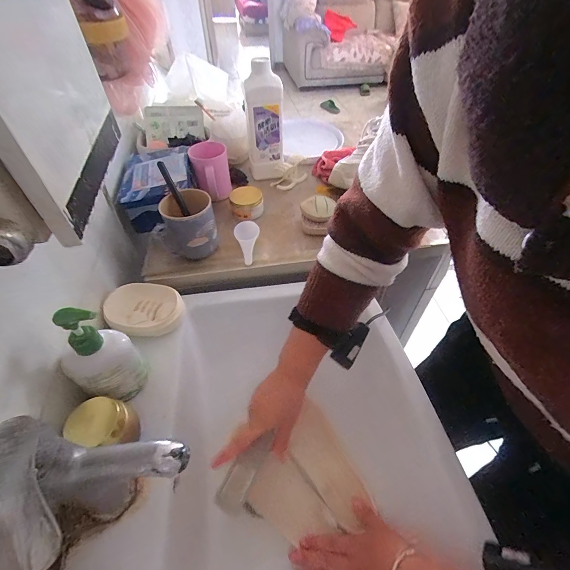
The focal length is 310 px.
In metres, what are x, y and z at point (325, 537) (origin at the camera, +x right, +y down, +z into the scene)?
(0.054, 0.335, 0.416)

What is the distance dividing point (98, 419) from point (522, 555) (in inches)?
18.70

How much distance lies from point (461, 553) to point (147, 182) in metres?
0.704

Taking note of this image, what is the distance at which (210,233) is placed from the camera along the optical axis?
549 mm

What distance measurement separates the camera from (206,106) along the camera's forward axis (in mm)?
771

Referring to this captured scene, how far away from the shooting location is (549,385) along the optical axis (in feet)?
0.664

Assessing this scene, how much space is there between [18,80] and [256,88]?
440 millimetres

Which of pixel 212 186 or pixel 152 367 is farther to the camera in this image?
pixel 212 186

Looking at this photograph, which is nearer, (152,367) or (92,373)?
(92,373)

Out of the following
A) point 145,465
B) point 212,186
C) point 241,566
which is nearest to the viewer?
point 145,465

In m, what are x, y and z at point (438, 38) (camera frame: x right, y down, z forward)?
(0.098, -0.158, 0.200)

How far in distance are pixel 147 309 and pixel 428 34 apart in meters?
0.488

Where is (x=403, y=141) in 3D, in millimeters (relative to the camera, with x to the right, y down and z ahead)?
(98, -119, 260)

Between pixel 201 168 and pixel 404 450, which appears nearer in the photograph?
pixel 404 450

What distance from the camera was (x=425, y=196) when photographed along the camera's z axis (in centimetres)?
28.0

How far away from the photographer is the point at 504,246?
0.198 m

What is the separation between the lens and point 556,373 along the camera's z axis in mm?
195

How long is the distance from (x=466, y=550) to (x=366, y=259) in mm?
321

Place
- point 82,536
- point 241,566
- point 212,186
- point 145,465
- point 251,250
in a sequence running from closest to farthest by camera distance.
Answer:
point 145,465, point 82,536, point 241,566, point 251,250, point 212,186

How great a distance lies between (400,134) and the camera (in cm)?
25.7

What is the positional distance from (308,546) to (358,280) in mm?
358

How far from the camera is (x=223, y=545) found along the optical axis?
1.338 feet

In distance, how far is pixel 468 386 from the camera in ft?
1.660
